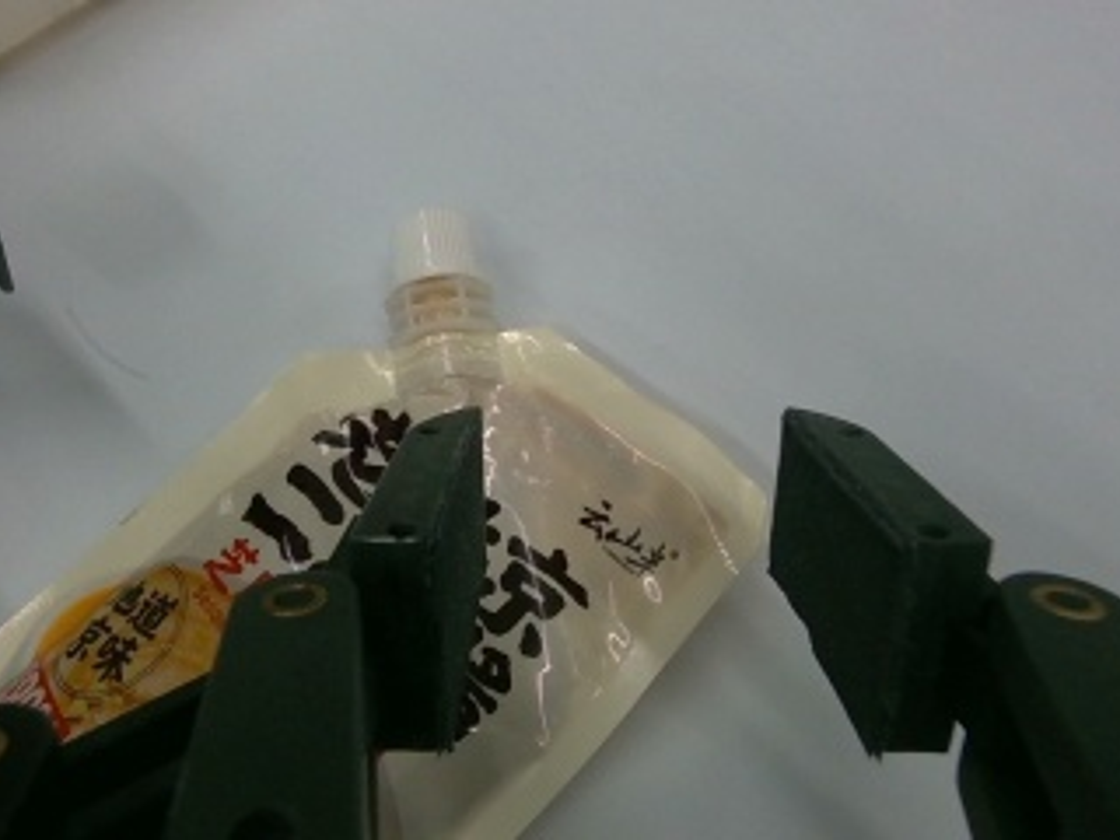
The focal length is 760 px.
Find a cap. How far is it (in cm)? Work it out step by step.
Pixel: (439, 257)
Edges: (396, 249), (472, 239)
Span in pixels = sqrt((472 - 396)^2 + (249 - 239)^2) = 77 px
Real span ≈ 1.8 cm
Distance from the camera = focal length * real span / span in pixels = 760 * 1.8 / 77 = 17.8 cm
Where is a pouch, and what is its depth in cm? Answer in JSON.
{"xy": [526, 526], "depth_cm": 13.8}
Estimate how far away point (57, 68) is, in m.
0.215
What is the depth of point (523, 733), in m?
0.123
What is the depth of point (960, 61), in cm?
19.1
